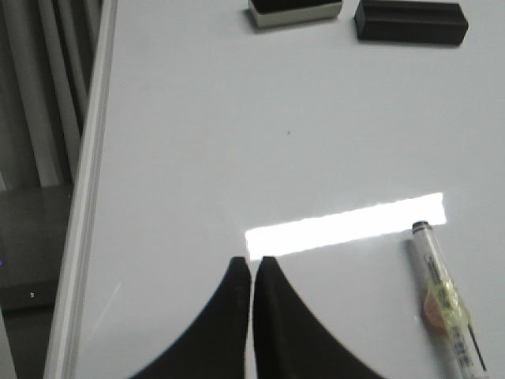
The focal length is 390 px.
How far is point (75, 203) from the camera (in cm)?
33.3
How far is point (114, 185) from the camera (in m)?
0.352
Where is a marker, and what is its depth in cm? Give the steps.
Location: (450, 303)
Edge pixels: (437, 306), (461, 297)
Span in pixels = sqrt((461 - 437)**2 + (306 - 297)**2) = 26 px
Actual span ~ 1.7 cm
Distance from the camera = focal length * actual span / span in pixels = 390 * 1.7 / 26 = 25.5 cm
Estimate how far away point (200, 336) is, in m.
0.072
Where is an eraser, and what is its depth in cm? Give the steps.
Location: (271, 13)
Edge pixels: (252, 13), (338, 13)
Span in pixels = 338 - 252 = 86 px
Actual span ~ 10.8 cm
Distance from the camera = focal length * actual span / span in pixels = 390 * 10.8 / 86 = 49.0 cm
